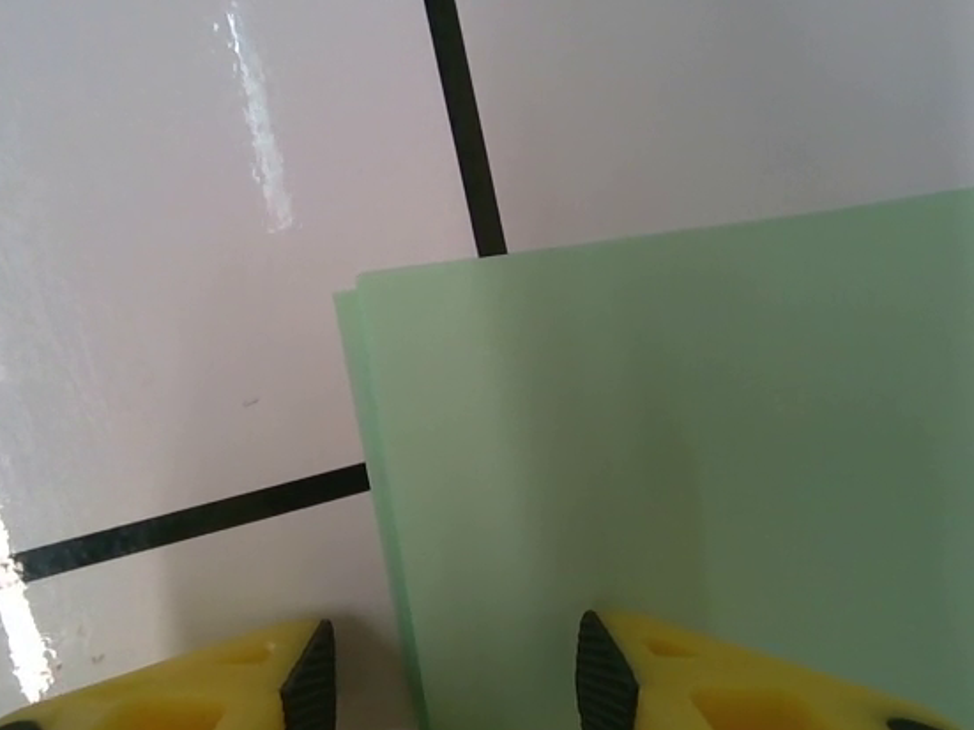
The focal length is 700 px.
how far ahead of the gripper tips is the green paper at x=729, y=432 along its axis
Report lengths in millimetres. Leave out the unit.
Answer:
21
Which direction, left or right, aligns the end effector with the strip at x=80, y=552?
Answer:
left
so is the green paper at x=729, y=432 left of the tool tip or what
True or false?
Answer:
false
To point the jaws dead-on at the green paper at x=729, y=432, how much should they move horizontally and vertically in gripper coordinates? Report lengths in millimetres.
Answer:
right 40, up 22
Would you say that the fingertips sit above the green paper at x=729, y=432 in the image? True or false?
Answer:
false
